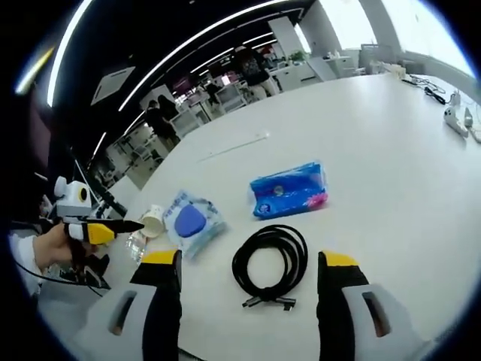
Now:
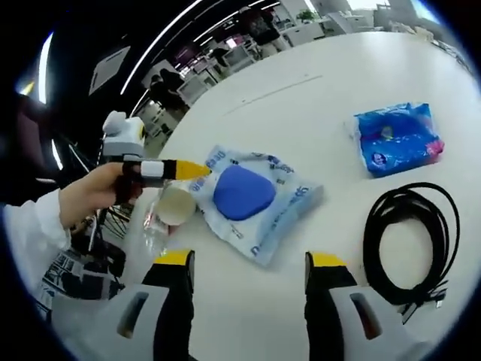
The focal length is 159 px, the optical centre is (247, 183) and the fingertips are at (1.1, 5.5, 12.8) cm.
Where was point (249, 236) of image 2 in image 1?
[186, 245]
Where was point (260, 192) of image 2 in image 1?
[198, 223]
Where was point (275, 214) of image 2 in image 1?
[200, 235]
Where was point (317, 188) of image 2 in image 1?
[221, 223]
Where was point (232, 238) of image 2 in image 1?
[179, 246]
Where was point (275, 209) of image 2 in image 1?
[202, 233]
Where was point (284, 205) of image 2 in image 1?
[205, 231]
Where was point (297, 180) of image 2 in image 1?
[215, 218]
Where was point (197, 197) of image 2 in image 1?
[166, 221]
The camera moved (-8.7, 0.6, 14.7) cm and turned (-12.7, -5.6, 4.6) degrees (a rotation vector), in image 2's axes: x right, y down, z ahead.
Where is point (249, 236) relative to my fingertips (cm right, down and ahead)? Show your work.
Match in image 1: (186, 245)
Lens distortion: too large to triangulate
Estimated depth ≈ 17.4 cm
Right of the camera ≈ 0.2 cm
Down from the camera ≈ 6.0 cm
From the fingertips = (right, down, depth) − fingertips = (0.2, 6.0, 17.4) − (1.1, 5.5, 12.8) = (-0.9, 0.5, 4.6) cm
Is that point where the fingertips would close? no
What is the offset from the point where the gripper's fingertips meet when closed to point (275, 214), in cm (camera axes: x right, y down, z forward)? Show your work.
Match in image 1: (200, 235)
Lens distortion: too large to triangulate
Estimated depth ≈ 17.0 cm
Right of the camera = (x − centre x) × depth ÷ focal length = (275 − 247) × 17.0 ÷ 159 = 3.0 cm
Down from the camera = (y − centre y) × depth ÷ focal length = (214 − 183) × 17.0 ÷ 159 = 3.3 cm
From the fingertips = (right, down, depth) − fingertips = (3.0, 3.3, 17.0) − (1.1, 5.5, 12.8) = (1.9, -2.2, 4.2) cm
Is that point where the fingertips would close? no
